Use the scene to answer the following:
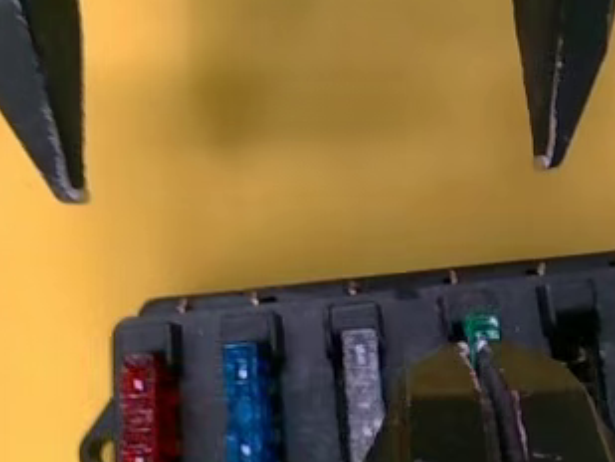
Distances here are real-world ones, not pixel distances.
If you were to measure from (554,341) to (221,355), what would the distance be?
49 mm

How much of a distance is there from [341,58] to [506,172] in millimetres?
41

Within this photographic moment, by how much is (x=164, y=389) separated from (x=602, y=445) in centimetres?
6.5

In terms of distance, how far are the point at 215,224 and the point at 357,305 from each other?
4.5 centimetres

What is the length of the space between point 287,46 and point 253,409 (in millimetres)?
83

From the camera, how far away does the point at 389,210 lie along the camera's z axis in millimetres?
147

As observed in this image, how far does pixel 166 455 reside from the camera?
0.108m

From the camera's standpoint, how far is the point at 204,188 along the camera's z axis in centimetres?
15.3

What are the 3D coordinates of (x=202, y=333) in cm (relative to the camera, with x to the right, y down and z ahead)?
(-1.5, 1.5, 11.7)

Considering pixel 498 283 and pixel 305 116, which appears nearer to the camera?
pixel 498 283

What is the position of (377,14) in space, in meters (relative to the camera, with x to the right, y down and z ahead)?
(0.015, -0.044, 0.163)

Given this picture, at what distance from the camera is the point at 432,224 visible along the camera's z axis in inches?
5.73

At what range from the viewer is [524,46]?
127 millimetres

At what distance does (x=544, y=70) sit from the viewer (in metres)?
0.118

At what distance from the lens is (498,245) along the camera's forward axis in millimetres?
142

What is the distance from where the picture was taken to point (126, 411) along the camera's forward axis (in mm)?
109

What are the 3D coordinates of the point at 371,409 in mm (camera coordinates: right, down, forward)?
(9, 24, 105)

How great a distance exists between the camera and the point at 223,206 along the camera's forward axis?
0.151 m

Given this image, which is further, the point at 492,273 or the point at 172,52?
the point at 172,52

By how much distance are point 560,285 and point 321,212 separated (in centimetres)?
5.2
